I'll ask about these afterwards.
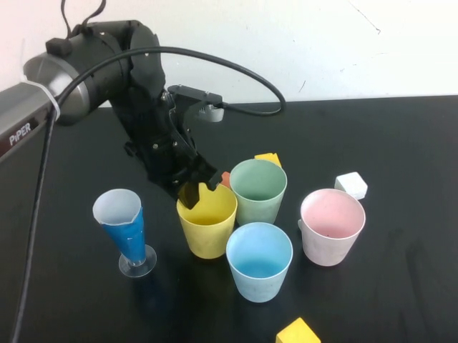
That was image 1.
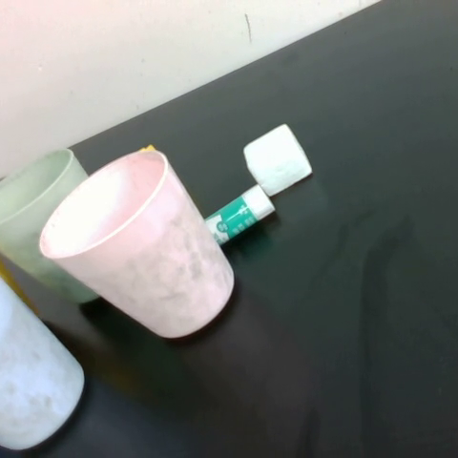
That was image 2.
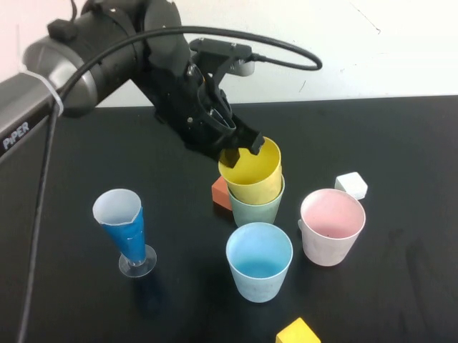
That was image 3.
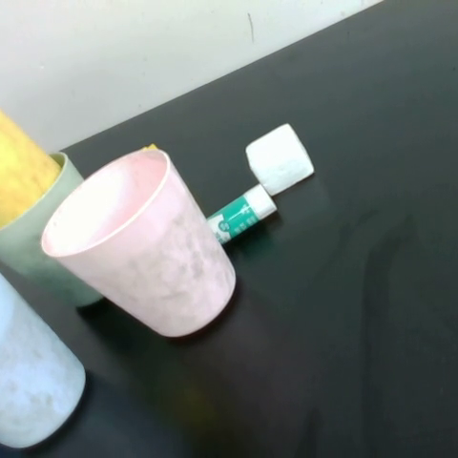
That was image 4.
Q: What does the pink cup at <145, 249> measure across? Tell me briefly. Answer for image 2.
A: Roughly 60 mm.
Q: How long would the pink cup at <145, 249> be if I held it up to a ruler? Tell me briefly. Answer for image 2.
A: close to 95 mm
